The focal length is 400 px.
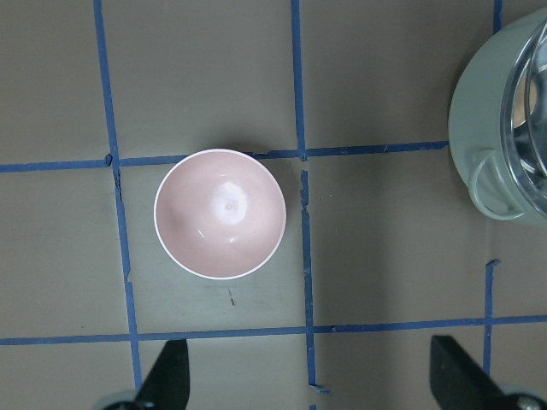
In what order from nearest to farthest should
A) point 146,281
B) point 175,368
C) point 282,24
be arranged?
point 175,368
point 282,24
point 146,281

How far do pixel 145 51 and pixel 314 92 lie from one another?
0.21 metres

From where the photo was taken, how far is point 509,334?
0.53 m

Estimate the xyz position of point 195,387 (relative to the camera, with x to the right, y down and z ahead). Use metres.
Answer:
(-0.113, 0.253, 0.546)

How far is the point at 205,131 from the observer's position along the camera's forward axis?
497 millimetres

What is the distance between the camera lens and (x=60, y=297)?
0.53 metres

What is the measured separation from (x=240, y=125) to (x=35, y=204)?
28.6cm

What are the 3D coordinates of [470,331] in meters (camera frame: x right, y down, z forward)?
(0.260, 0.172, 0.530)

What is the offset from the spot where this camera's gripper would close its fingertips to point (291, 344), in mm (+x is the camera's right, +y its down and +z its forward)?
(8, 132, 375)

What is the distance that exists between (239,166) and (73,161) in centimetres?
21.7

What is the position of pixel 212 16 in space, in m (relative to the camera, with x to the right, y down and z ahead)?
(-0.078, -0.227, 0.478)

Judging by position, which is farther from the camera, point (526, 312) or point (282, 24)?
point (526, 312)

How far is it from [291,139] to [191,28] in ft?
0.59

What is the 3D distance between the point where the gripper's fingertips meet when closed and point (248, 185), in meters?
0.35

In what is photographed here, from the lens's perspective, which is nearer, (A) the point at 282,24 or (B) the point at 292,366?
(A) the point at 282,24

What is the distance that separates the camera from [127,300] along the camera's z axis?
0.53 meters

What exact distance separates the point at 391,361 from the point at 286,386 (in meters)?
0.15

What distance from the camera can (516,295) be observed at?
52.2 centimetres

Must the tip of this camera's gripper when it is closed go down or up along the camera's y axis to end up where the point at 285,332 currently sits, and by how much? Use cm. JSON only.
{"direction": "down", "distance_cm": 11.5}

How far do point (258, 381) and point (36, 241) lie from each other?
35.1 centimetres

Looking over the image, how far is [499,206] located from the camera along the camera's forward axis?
1.351ft

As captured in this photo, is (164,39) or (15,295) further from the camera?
(15,295)

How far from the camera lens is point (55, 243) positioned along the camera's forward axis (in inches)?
20.43

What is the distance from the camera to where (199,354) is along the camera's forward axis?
1.769ft

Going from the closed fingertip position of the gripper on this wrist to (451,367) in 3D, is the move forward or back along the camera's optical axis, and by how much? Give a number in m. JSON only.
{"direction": "back", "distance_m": 0.033}

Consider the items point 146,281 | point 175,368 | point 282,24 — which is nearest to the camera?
point 175,368

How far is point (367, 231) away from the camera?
1.684 ft
